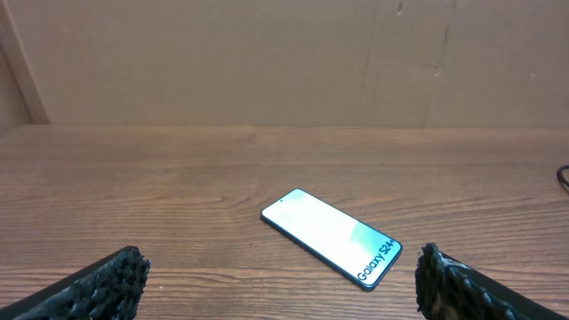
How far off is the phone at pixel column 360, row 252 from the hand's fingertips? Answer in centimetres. Approx. 24.0 cm
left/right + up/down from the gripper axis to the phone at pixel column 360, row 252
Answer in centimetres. Right by 8.1 cm, down by 15.4 cm
